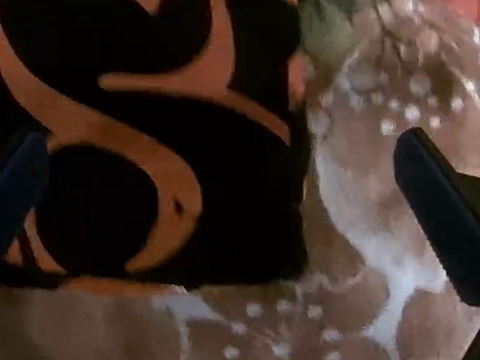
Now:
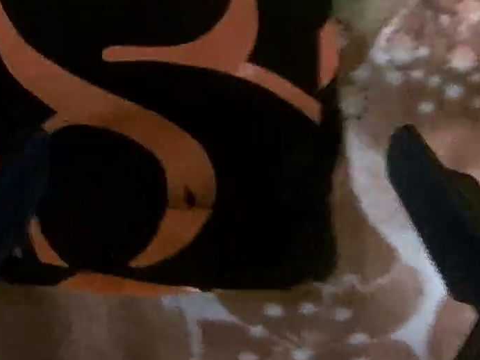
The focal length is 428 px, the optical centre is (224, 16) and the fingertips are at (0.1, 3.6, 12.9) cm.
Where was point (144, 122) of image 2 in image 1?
[136, 142]
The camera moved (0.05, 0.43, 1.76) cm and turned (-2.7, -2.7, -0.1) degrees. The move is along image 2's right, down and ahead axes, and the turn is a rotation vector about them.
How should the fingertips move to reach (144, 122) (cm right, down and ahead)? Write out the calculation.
In image 1: (136, 142)
Lens distortion: too large to triangulate
Depth by eye ≈ 11.1 cm
Right of the camera = (x − centre x) × depth / focal length = (144 − 224) × 11.1 / 428 = -2.1 cm
Down from the camera = (y − centre y) × depth / focal length = (122 − 16) × 11.1 / 428 = 2.7 cm
Offset = (right, down, depth) − fingertips = (-2.1, 2.7, 11.1) − (0.1, 3.6, 12.9) = (-2.2, -0.9, -1.8) cm
Would the fingertips close on that exact spot? maybe
